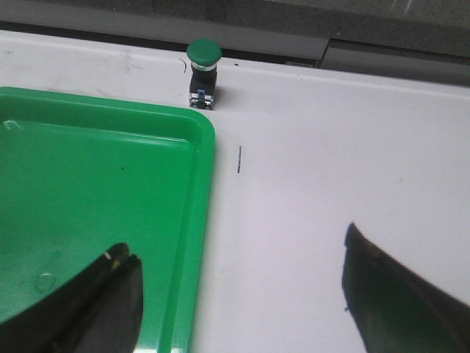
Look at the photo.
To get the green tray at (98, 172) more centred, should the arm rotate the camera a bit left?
yes
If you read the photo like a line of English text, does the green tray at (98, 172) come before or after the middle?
before
